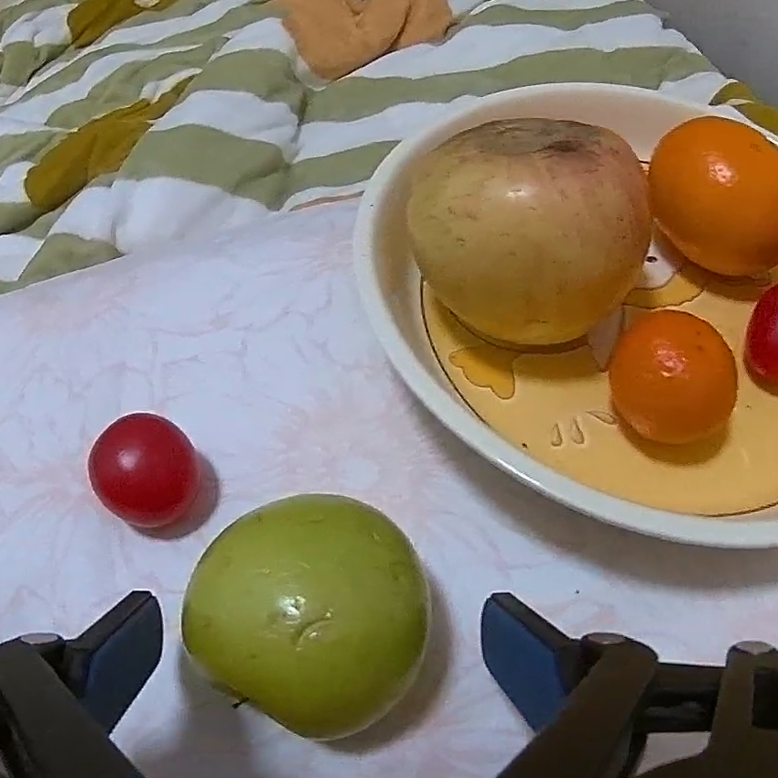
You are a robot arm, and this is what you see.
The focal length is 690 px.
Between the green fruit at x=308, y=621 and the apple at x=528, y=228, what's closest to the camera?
The green fruit, I think.
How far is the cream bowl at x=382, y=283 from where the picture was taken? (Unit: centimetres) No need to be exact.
I'd estimate 19cm.
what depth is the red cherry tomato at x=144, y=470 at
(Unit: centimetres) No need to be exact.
18cm or so.
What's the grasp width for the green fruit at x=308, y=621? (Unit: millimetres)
Around 47mm, I'd say.
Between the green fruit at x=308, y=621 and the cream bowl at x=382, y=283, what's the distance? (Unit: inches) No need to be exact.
Around 4in, point to point.
